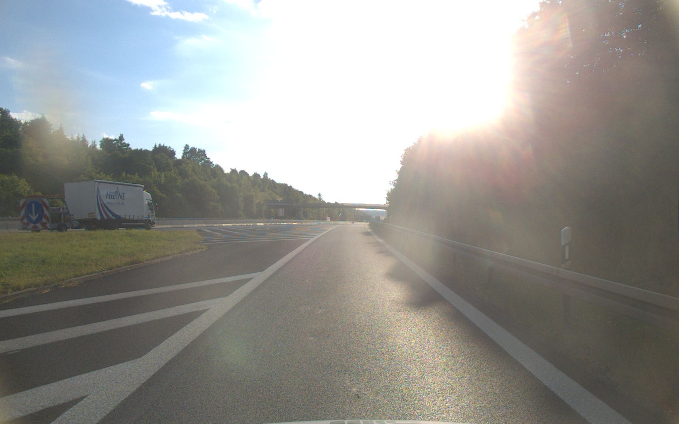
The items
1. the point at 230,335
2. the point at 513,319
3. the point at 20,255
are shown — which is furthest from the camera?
the point at 20,255

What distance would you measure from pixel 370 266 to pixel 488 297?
5.98m

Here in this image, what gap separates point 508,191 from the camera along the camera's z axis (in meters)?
27.5

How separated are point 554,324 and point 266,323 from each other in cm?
388

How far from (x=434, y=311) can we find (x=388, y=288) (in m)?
2.67

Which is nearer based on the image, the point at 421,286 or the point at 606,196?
the point at 421,286

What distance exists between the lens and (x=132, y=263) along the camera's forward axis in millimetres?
15125

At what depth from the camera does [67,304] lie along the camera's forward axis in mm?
9054

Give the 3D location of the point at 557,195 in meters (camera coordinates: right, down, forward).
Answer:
(7.85, -0.46, 21.05)

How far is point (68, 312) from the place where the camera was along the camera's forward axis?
8.34 metres

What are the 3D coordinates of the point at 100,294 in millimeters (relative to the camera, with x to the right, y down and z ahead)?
(-4325, 1459, 10107)

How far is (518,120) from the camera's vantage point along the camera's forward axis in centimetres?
2602

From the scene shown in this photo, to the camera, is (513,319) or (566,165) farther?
(566,165)

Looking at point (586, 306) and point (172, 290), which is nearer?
point (586, 306)

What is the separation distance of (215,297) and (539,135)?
16.8 metres

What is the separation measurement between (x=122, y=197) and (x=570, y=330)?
44.1 m

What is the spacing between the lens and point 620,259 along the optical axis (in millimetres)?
12467

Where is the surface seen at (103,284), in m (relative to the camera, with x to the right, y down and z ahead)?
(-4.90, 1.47, 11.57)

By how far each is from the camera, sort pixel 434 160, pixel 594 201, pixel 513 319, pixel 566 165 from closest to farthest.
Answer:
pixel 513 319 → pixel 594 201 → pixel 566 165 → pixel 434 160

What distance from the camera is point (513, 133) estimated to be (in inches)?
1010

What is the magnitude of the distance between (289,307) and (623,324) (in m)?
4.82

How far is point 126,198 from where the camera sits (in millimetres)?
46527

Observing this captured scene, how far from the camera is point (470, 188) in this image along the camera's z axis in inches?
1389
